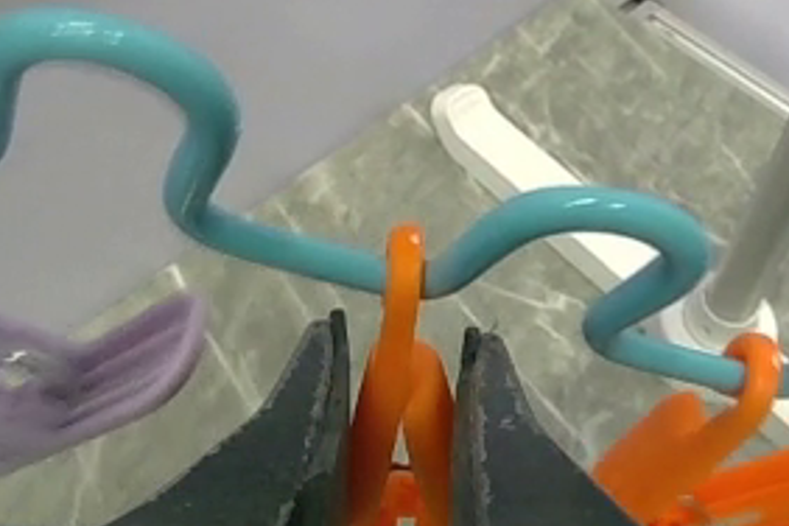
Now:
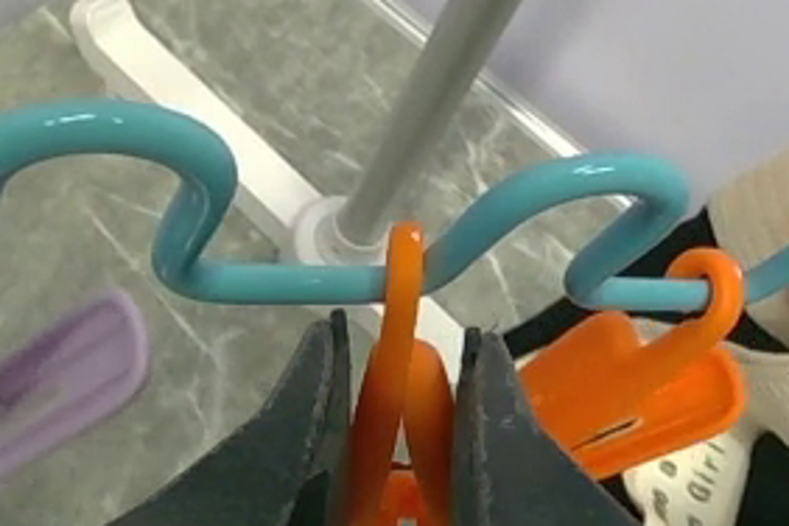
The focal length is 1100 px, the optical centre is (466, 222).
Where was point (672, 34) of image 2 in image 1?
out of view
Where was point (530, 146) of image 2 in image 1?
out of view
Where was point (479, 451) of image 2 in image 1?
on the gripper
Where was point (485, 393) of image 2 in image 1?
on the gripper
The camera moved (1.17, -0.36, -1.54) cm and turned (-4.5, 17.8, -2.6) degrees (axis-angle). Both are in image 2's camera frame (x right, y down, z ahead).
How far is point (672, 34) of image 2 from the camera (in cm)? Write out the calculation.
Same point in image 1: out of view, so can't triangulate
Depth ≈ 66.8 cm
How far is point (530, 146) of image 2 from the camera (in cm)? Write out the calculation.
Same point in image 1: out of view, so can't triangulate
Depth ≈ 67.7 cm
